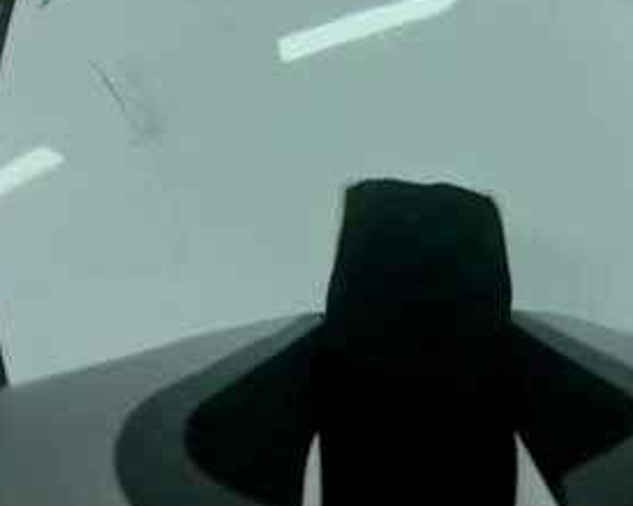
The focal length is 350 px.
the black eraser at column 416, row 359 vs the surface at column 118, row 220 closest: the black eraser at column 416, row 359
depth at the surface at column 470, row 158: 13 cm
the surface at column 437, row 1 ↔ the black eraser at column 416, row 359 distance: 17 cm
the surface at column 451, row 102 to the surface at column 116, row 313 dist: 15 cm
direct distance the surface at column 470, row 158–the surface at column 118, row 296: 14 cm
